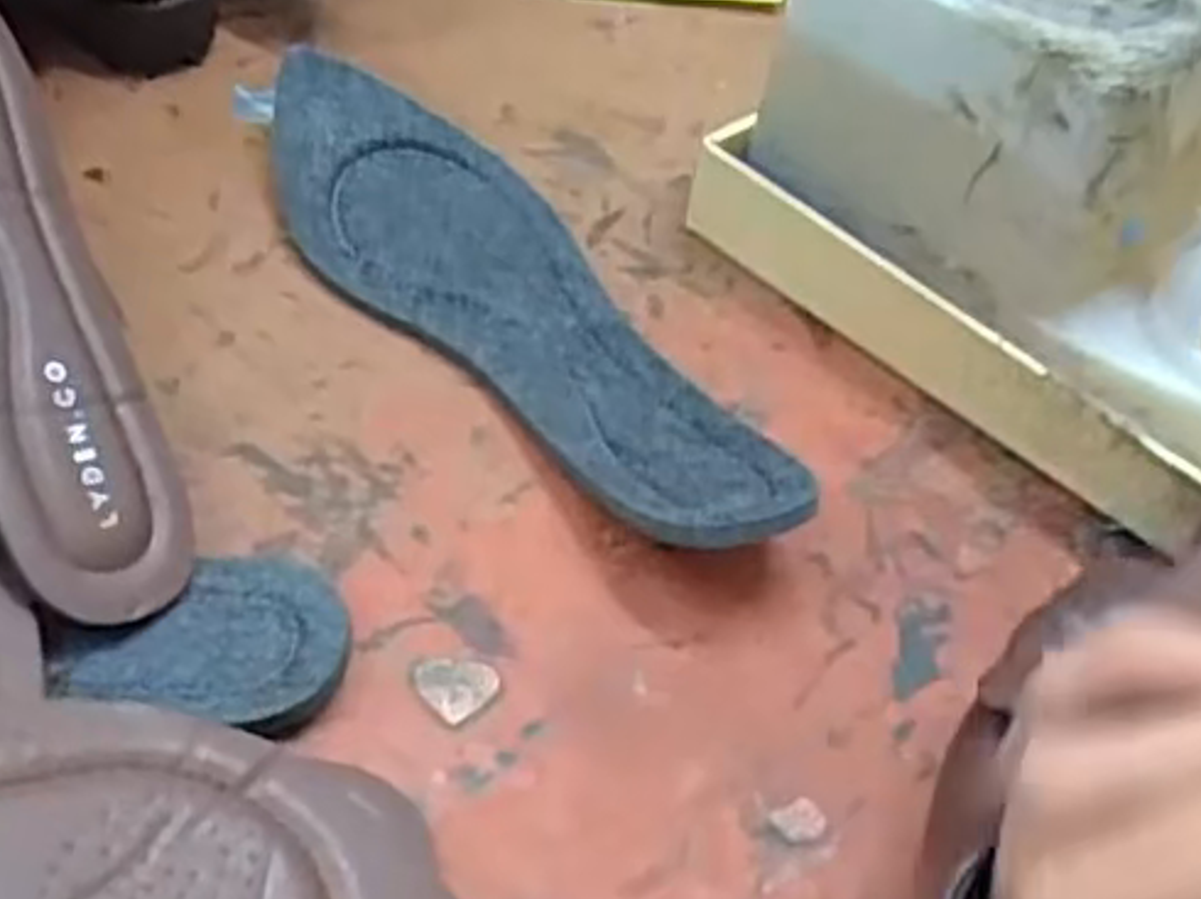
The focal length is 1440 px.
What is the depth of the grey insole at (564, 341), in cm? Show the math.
Endpoints: (272, 89), (807, 521)
Physical size: about 21.4 cm
Size in the image = sqrt((807 - 272)^2 + (521 - 89)^2) = 688 px
Distance = focal length * physical size / size in the image = 1440 * 21.4 / 688 = 44.8 cm
